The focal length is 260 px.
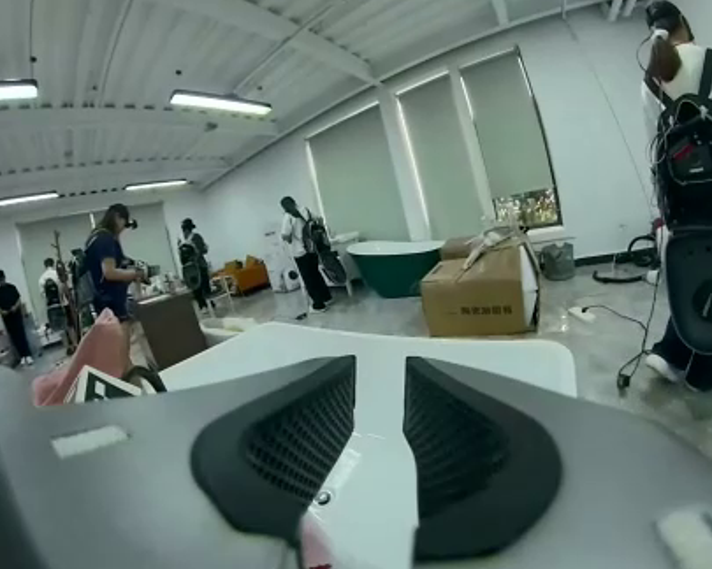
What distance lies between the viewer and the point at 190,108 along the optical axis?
256.8 cm

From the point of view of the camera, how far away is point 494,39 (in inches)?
75.23

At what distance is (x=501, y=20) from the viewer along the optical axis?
1570mm

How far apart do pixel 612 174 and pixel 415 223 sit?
2337mm

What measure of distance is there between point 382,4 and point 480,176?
6.918 feet

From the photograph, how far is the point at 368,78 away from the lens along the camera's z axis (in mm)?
2598

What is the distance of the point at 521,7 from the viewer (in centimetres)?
144.5

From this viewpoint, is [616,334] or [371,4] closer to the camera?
[616,334]

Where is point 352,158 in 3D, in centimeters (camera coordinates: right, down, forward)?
(-7.2, -177.2, 348.4)

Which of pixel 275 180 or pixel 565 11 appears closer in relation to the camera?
pixel 565 11

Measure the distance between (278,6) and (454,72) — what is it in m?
2.091

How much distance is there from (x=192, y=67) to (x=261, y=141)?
1.968 meters

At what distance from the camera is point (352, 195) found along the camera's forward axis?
3.697 m

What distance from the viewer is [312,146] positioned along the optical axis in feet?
12.414

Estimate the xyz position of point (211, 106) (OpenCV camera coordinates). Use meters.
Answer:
(-1.539, -1.742, 2.171)

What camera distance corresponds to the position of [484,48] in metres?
2.024

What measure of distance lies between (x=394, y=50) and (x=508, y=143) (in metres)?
1.760

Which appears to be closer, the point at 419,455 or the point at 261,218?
the point at 419,455

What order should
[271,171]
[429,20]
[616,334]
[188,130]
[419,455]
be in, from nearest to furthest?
[419,455] → [616,334] → [429,20] → [188,130] → [271,171]

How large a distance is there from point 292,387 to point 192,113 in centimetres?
396.3

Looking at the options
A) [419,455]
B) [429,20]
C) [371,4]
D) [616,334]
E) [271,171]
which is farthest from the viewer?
[271,171]

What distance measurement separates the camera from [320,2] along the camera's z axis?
4.720ft

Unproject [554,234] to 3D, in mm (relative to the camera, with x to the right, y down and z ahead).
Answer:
(2138, -457, 2382)
